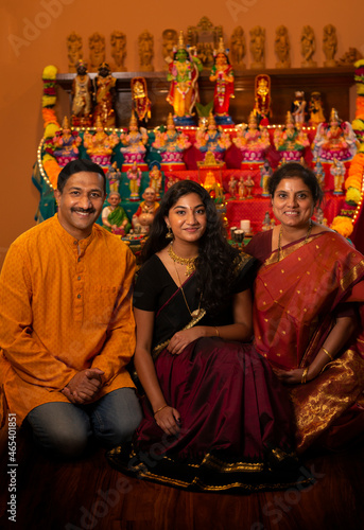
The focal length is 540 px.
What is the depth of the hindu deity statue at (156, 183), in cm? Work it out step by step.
Edges: (157, 162), (157, 199)
True size ≈ 32.8 cm
Size in pixels = 199 - 162 = 37 px
Depth = focal length × true size / size in pixels = 540 × 32.8 / 37 = 478.7 cm
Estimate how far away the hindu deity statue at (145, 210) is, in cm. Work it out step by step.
Edges: (153, 189), (135, 233)
True size ≈ 38.3 cm
Size in pixels = √((153 - 135)² + (233 - 189)²) = 48 px
Depth = focal length × true size / size in pixels = 540 × 38.3 / 48 = 430.9 cm
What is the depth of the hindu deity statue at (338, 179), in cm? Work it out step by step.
Edges: (339, 160), (334, 194)
True size ≈ 29.8 cm
Size in pixels = √((339 - 334)² + (194 - 160)²) = 34 px
Depth = focal length × true size / size in pixels = 540 × 29.8 / 34 = 473.3 cm
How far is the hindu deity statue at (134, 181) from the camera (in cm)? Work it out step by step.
Edges: (134, 162), (138, 200)
True size ≈ 34.6 cm
Size in pixels = √((138 - 134)² + (200 - 162)²) = 38 px
Depth = focal length × true size / size in pixels = 540 × 34.6 / 38 = 491.7 cm
